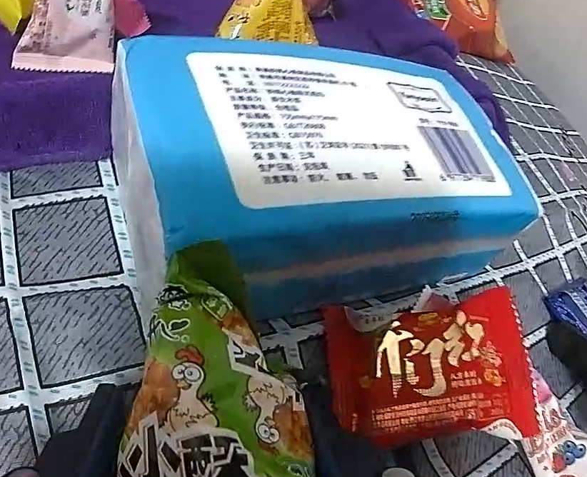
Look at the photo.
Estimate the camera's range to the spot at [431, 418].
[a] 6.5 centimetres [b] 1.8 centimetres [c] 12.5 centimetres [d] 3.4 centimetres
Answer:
[c]
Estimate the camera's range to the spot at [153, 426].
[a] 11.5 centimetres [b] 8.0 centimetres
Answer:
[b]
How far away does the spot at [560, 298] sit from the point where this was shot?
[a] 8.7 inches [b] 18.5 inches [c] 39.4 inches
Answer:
[a]
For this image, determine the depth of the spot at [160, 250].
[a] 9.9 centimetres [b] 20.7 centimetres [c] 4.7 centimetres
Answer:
[a]
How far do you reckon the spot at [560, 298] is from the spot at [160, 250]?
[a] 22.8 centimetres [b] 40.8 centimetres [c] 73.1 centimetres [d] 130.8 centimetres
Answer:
[a]
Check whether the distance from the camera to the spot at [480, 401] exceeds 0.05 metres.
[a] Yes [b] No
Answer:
[a]
